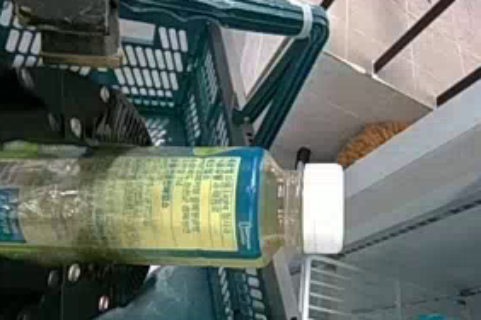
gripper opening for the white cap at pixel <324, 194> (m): 0.017
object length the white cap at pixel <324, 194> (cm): 3.9
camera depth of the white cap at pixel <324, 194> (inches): 6.1
